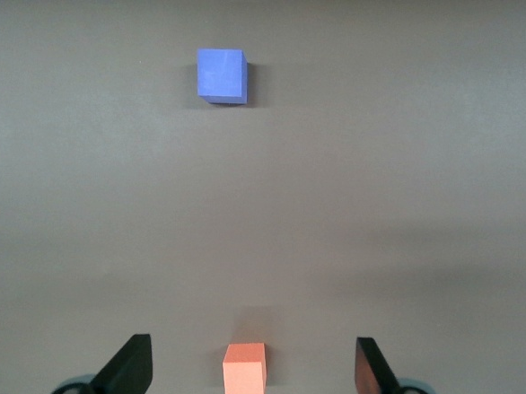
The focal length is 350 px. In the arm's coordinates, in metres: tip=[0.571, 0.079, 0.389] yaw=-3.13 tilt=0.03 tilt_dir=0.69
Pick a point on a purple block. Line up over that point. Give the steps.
Purple block: at (222, 75)
Spot straight below the gripper: (277, 220)
Gap right in the image: about -0.069 m
Gap up in the image: about 0.204 m
Image right, in the arm's axes = (cos(yaw), sin(yaw)) = (cos(-3.13), sin(-3.13)) = (-1.000, -0.012)
Image up, in the arm's axes = (-sin(yaw), cos(yaw)) = (0.012, -1.000)
Move = gap right * image right + gap up * image up = -0.069 * (-1.000, -0.012) + 0.204 * (0.012, -1.000) = (0.071, -0.203) m
New position = tip + move = (0.571, 0.079) + (0.071, -0.203) = (0.642, -0.124) m
Distance to move = sqrt(0.071^2 + (-0.203)^2) = 0.215 m
Already lined up (within 0.02 m)? 0.215 >= 0.02, so no
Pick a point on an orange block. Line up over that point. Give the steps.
Orange block: at (245, 370)
Spot straight below the gripper: (277, 220)
Gap right in the image: about -0.050 m
Gap up in the image: about -0.225 m
Image right, in the arm's axes = (cos(yaw), sin(yaw)) = (cos(-3.13), sin(-3.13)) = (-1.000, -0.012)
Image up, in the arm's axes = (-sin(yaw), cos(yaw)) = (0.012, -1.000)
Move = gap right * image right + gap up * image up = -0.050 * (-1.000, -0.012) + (-0.225) * (0.012, -1.000) = (0.047, 0.226) m
New position = tip + move = (0.571, 0.079) + (0.047, 0.226) = (0.618, 0.305) m
Distance to move = sqrt(0.047^2 + 0.226^2) = 0.231 m
Already lined up (within 0.02 m)? 0.231 >= 0.02, so no
